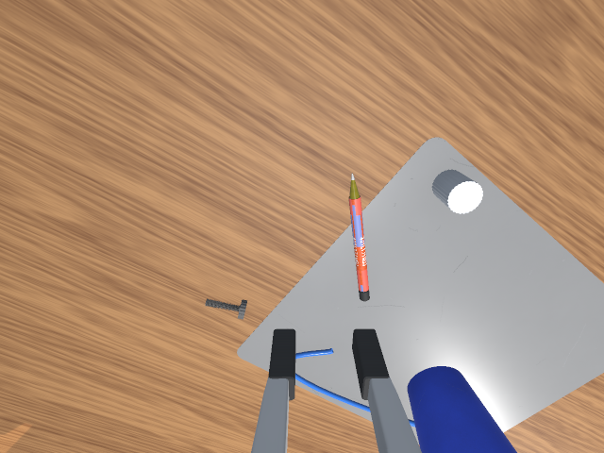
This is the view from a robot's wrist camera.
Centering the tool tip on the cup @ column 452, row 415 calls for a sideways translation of 105 mm right.
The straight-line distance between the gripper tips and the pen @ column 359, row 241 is 89 mm.
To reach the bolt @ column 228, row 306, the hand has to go left.
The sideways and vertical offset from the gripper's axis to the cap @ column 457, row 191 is 81 mm right and 48 mm up.
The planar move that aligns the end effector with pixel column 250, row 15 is 37 mm left and 138 mm up.
